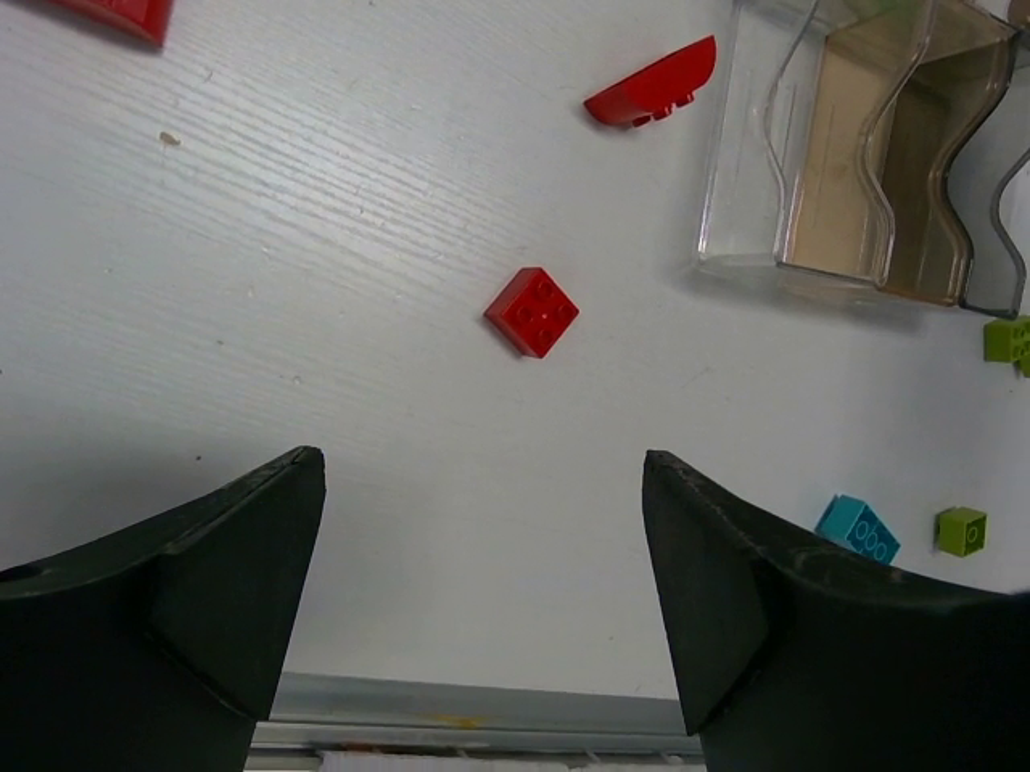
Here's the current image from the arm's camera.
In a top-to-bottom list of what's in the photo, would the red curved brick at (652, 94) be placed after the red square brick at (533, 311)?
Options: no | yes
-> no
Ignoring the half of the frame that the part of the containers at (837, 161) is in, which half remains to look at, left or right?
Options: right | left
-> left
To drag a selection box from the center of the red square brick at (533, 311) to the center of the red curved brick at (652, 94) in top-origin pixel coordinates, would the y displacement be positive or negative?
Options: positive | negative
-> negative
